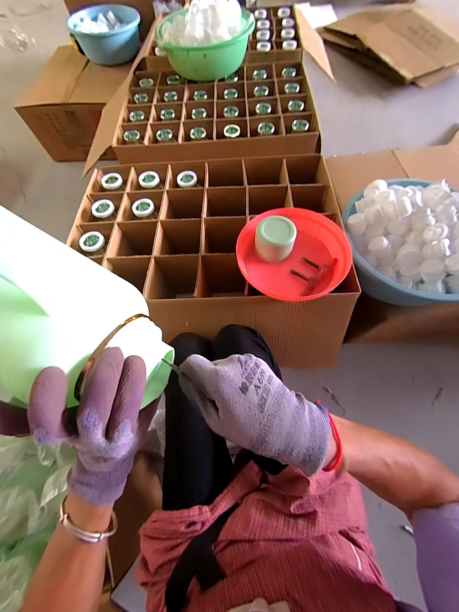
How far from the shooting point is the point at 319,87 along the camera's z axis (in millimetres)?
1643

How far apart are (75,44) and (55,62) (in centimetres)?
15.4

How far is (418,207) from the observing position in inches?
22.50

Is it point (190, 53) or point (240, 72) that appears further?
point (240, 72)

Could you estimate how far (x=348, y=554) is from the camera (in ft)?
1.07

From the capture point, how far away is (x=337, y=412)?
820 millimetres

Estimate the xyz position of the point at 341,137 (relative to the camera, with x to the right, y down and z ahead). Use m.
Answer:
(0.806, -1.208, 1.626)

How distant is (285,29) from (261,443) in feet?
5.66

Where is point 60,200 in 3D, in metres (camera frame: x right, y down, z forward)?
(-0.963, -0.601, 1.293)

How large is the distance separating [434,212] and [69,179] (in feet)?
5.80

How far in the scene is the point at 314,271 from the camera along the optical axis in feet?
1.61

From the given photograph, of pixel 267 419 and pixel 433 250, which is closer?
pixel 267 419

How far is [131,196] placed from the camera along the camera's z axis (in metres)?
0.65

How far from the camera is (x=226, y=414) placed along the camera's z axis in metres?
0.18

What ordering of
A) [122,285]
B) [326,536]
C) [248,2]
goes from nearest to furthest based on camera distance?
[122,285] < [326,536] < [248,2]

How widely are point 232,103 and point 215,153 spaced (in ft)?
0.87

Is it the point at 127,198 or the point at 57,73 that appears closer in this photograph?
the point at 127,198

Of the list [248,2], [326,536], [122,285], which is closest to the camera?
[122,285]

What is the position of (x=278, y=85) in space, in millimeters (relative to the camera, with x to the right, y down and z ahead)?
(190, -854, 879)

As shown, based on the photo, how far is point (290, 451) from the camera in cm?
18.4

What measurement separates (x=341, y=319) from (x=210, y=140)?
0.72m

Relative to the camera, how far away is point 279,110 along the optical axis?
822 mm

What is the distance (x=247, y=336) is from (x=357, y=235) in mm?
427
